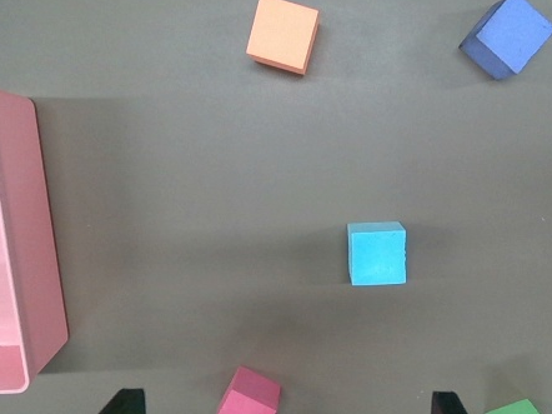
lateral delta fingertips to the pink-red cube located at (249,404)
7.4 cm left or so.
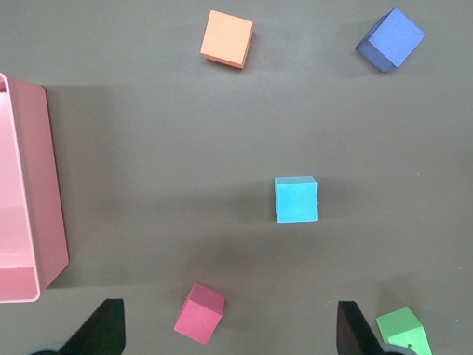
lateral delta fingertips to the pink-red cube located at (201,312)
7.5 cm left or so.
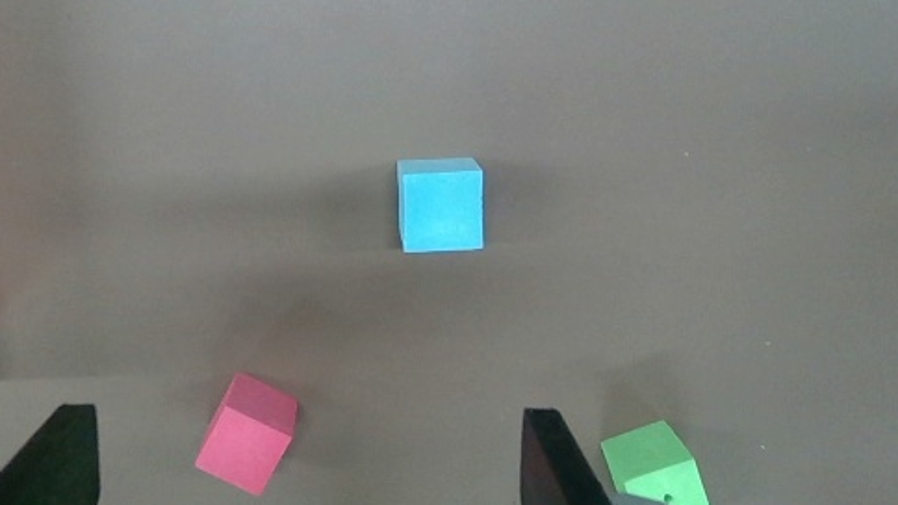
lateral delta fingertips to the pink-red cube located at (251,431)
7.4 cm left or so.
